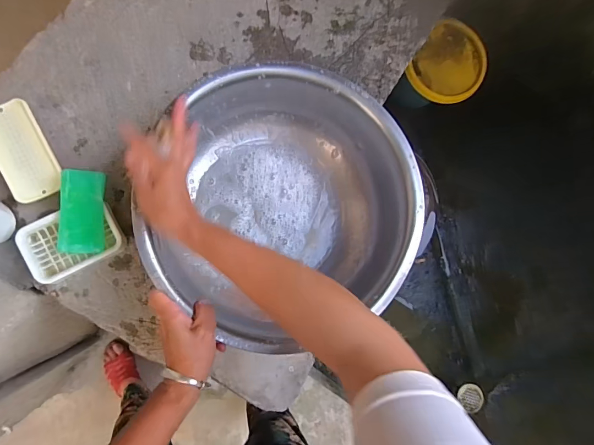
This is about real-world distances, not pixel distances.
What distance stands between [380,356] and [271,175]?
32.9cm

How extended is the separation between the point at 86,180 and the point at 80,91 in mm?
155

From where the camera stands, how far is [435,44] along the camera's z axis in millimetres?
1374

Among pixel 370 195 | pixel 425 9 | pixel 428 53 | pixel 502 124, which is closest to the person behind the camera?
pixel 370 195

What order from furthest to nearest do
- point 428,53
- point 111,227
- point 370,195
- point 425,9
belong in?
point 428,53 → point 425,9 → point 370,195 → point 111,227

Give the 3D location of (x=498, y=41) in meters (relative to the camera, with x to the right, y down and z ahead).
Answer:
(0.754, -0.688, 1.462)

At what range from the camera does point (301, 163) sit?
1.873 ft

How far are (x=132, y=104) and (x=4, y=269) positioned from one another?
29.2cm

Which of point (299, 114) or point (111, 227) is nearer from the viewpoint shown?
point (111, 227)

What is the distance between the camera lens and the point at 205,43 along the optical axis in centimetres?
55.9

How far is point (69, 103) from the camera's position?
492 mm

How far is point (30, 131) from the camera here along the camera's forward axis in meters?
0.45

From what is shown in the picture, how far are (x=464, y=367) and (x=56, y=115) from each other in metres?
1.69

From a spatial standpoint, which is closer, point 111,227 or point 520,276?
point 111,227

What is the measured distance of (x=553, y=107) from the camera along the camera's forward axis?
1552mm

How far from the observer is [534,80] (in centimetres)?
149.8

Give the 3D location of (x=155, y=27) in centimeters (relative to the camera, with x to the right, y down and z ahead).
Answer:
(-21.9, -30.0, 53.9)

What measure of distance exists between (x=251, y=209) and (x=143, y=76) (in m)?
0.26

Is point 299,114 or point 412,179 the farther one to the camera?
point 299,114

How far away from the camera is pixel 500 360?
160.3cm

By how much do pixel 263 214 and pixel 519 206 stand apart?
1.51 meters

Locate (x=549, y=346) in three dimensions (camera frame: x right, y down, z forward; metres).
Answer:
(1.022, 0.508, 1.598)

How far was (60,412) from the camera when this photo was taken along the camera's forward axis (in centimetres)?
99.8
